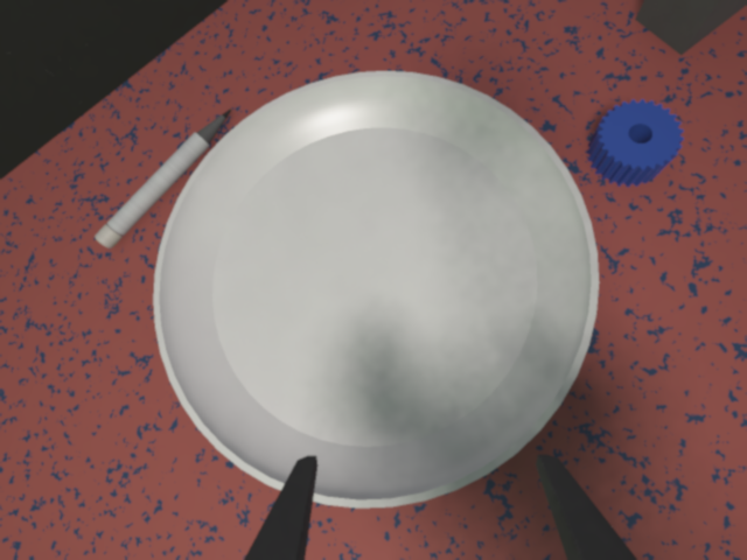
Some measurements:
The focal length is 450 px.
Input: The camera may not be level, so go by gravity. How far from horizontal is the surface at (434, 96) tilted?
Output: 48°
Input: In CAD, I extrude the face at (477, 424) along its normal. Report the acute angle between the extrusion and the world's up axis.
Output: 33°
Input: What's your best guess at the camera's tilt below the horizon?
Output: 73°
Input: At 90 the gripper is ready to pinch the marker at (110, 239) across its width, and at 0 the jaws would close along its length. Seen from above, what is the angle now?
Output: 47°
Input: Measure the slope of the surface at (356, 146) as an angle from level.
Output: 0°
